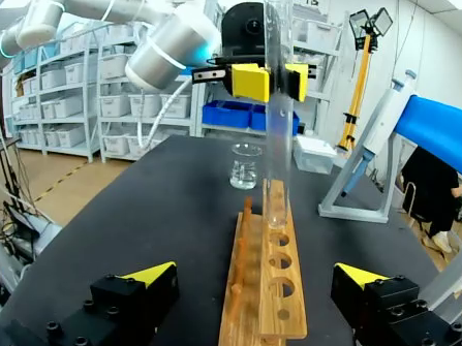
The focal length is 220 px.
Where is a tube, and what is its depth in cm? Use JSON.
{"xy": [276, 4], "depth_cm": 10.6}
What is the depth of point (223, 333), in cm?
18.3
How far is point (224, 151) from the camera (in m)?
0.667
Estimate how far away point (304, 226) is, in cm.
38.3
